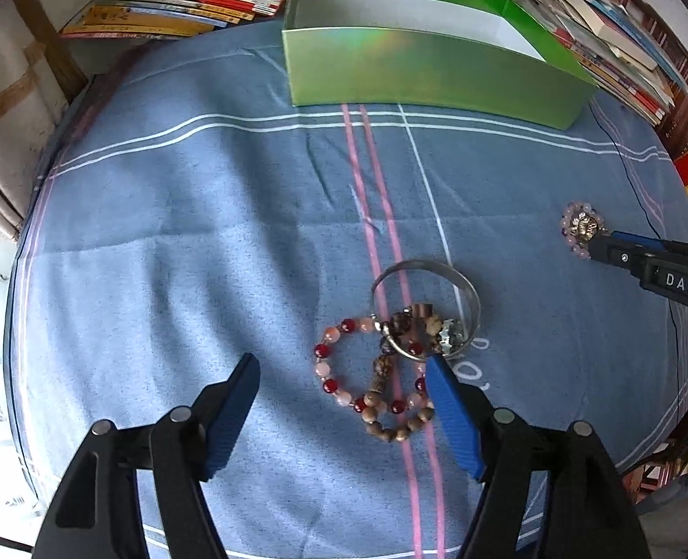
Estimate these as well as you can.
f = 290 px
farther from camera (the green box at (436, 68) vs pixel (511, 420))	The green box at (436, 68)
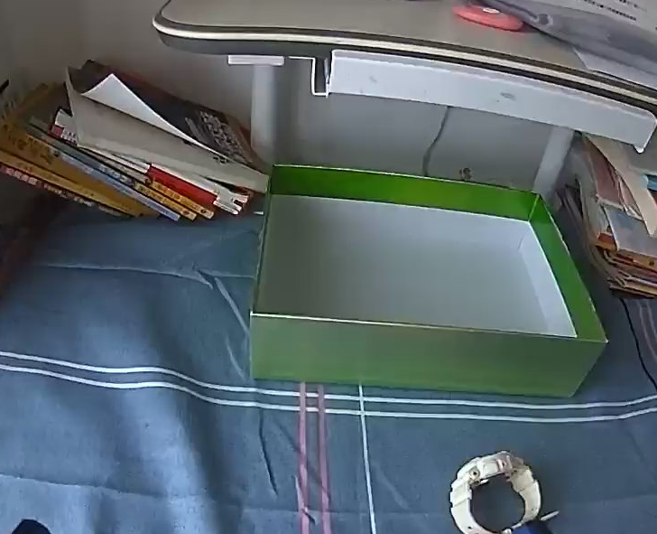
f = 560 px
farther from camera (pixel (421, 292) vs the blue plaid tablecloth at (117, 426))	Pixel (421, 292)
